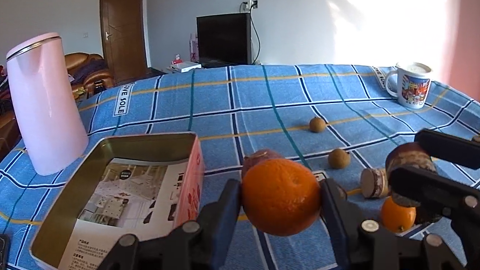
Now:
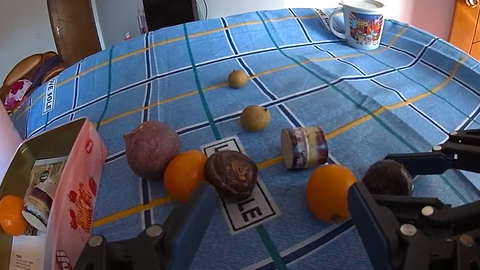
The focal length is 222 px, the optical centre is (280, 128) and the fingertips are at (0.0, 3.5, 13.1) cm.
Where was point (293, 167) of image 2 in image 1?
[370, 196]
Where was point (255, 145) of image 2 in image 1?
[339, 179]
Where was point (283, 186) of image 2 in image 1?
[363, 209]
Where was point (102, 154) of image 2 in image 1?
[203, 168]
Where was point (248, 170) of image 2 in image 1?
[343, 195]
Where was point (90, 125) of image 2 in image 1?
[198, 141]
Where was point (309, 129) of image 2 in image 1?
[383, 170]
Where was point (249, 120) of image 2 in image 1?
[337, 159]
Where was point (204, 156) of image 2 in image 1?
[314, 182]
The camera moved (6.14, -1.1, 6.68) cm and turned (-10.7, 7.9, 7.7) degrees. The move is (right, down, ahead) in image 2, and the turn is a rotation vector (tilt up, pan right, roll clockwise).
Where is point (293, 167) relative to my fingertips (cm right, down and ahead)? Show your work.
In image 1: (370, 196)
Lens distortion: too large to triangulate
Estimated depth ≈ 16.7 cm
Right of the camera = (x - centre x) * depth / focal length = (293 - 280) * 16.7 / 222 = 1.0 cm
Down from the camera = (y - centre y) * depth / focal length = (167 - 128) * 16.7 / 222 = 2.9 cm
From the fingertips = (right, down, depth) - fingertips = (1.0, 2.9, 16.7) - (0.0, 3.5, 13.1) = (1.0, -0.6, 3.6) cm
Between the fingers? no
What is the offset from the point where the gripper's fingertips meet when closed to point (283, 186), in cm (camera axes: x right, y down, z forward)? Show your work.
In image 1: (363, 209)
Lens distortion: too large to triangulate
Estimated depth ≈ 16.4 cm
Right of the camera = (x - centre x) * depth / focal length = (283 - 280) * 16.4 / 222 = 0.2 cm
Down from the camera = (y - centre y) * depth / focal length = (186 - 128) * 16.4 / 222 = 4.3 cm
From the fingertips = (right, down, depth) - fingertips = (0.2, 4.3, 16.4) - (0.0, 3.5, 13.1) = (0.2, 0.8, 3.3) cm
Between the fingers? no
